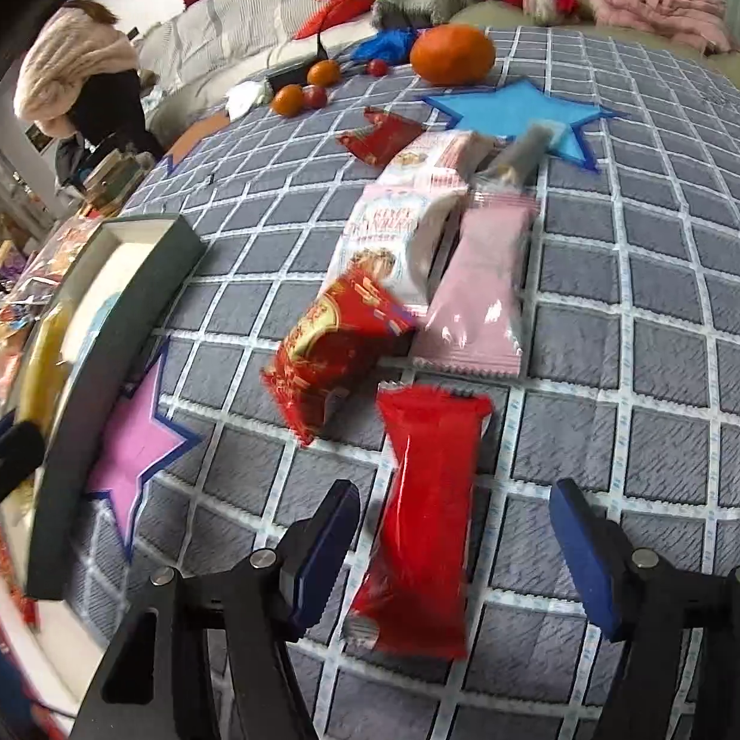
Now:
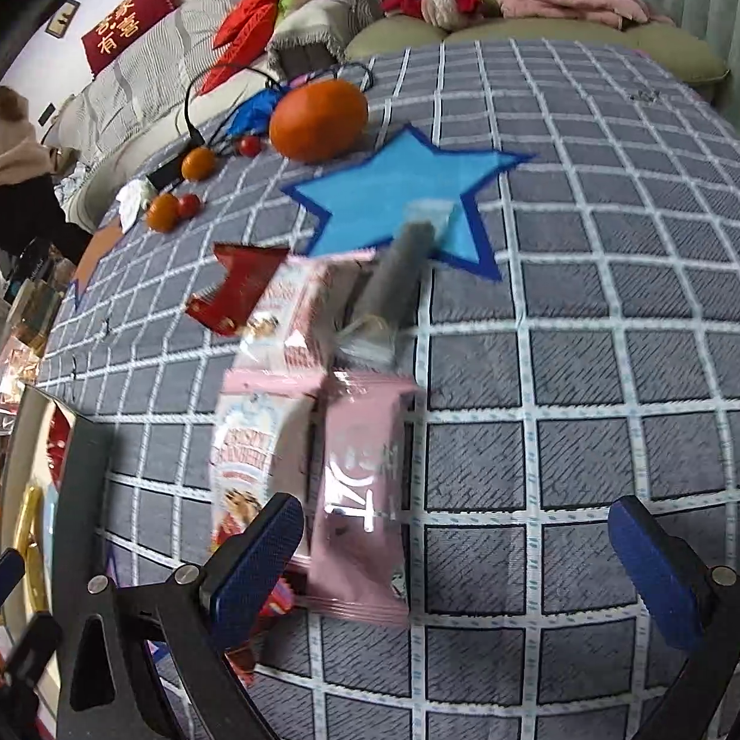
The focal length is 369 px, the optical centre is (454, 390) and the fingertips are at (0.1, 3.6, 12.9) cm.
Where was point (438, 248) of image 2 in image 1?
[553, 149]
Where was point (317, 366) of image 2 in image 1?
[461, 184]
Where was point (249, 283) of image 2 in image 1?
[394, 137]
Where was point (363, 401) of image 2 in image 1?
[498, 209]
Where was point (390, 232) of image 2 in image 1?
[513, 134]
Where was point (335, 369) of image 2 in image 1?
[472, 192]
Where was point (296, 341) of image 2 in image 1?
[444, 168]
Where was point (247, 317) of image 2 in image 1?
[393, 156]
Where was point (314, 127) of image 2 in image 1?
[453, 56]
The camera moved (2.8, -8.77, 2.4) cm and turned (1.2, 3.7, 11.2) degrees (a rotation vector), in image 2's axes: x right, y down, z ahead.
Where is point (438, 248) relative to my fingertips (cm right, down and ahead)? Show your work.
Match in image 1: (553, 149)
Lens distortion: too large to triangulate
Depth by eye ≈ 17.5 cm
Right of the camera ≈ -0.8 cm
Down from the camera ≈ -7.1 cm
Offset = (right, down, depth) − fingertips = (-0.8, -7.1, 17.5) − (0.1, 3.6, 12.9) = (-0.9, -10.7, 4.6) cm
Between the fingers? no
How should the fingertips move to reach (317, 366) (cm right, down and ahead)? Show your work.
Match in image 1: (461, 184)
Lens distortion: too large to triangulate
Depth by eye ≈ 14.1 cm
Right of the camera ≈ -5.5 cm
Down from the camera ≈ -1.0 cm
Offset = (right, down, depth) − fingertips = (-5.5, -1.0, 14.1) − (0.1, 3.6, 12.9) = (-5.6, -4.6, 1.2) cm
Between the fingers? no
